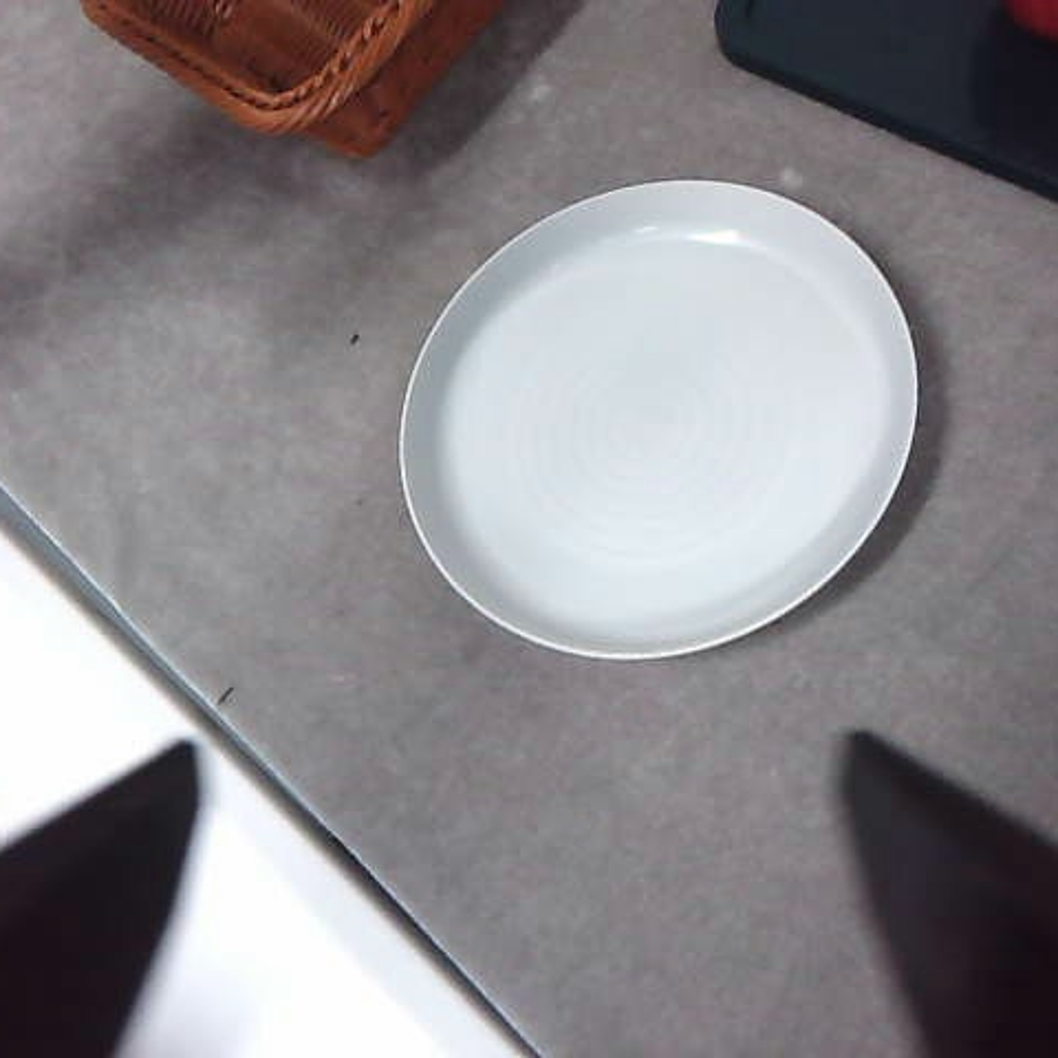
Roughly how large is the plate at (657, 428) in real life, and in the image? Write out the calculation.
Real size ~ 18.3 cm
Edges: (474, 604), (842, 236)
Apparent size = sqrt((842 - 474)**2 + (604 - 236)**2) = 520 px
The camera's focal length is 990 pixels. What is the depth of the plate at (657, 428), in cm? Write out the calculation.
Distance = focal length * real size / apparent size = 990 * 18.3 / 520 = 34.8 cm
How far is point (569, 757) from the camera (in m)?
0.337
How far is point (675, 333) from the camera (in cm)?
37.3
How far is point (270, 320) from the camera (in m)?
0.446
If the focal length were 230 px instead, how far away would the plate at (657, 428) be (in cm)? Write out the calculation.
Distance = focal length * real size / apparent size = 230 * 18.3 / 520 = 8.1 cm
